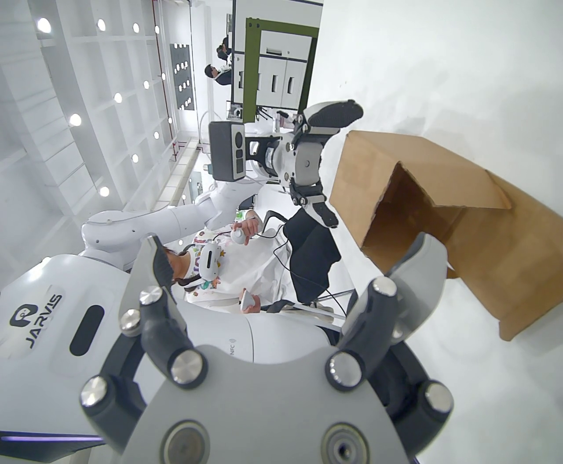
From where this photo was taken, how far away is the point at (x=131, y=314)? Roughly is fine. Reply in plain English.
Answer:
The point at (x=131, y=314) is at a depth of 8 cm.
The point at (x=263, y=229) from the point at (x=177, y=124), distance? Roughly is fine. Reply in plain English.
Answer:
Between the point at (x=263, y=229) and the point at (x=177, y=124), the distance is 689 cm.
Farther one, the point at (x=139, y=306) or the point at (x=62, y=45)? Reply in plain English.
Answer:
Between the point at (x=62, y=45) and the point at (x=139, y=306), the one that lies farther from the camera is the point at (x=62, y=45).
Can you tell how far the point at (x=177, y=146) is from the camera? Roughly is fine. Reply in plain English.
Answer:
From the viewpoint of this photo, the point at (x=177, y=146) is 655 cm away.
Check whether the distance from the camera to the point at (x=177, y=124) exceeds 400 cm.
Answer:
Yes
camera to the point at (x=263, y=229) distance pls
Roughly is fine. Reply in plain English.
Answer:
From the viewpoint of this photo, the point at (x=263, y=229) is 107 cm away.
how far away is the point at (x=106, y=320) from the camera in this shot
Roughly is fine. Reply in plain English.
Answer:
The distance between the lens and the point at (x=106, y=320) is 29 cm.
